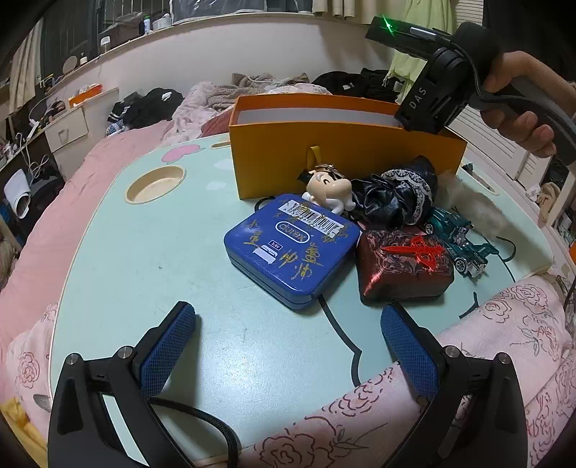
[request] For the log: distance between the spot at pixel [465, 268] and the spot at pixel [292, 66]?
(a) 137 cm
(b) 74 cm
[reply] (a) 137 cm
[request] Depth reading at the spot at pixel [320, 250]?
(a) 12 cm
(b) 22 cm
[reply] (a) 12 cm
[request] In terms of depth, which comes first from the camera: the spot at pixel [230, 368] or the spot at pixel [428, 176]?
(a) the spot at pixel [428, 176]
(b) the spot at pixel [230, 368]
[reply] (b) the spot at pixel [230, 368]
[request] Can you tell me which is farther away, the spot at pixel [465, 268] or the spot at pixel [338, 112]?
(a) the spot at pixel [465, 268]
(b) the spot at pixel [338, 112]
[reply] (b) the spot at pixel [338, 112]
[request] How far is the spot at pixel [399, 283] from me, looking through this camera?
(a) 5 cm
(b) 10 cm
[reply] (b) 10 cm
[request] How far off is the spot at pixel [292, 66] from whoever took this picture?
(a) 293 cm
(b) 502 cm
(c) 100 cm
(d) 171 cm
[reply] (c) 100 cm
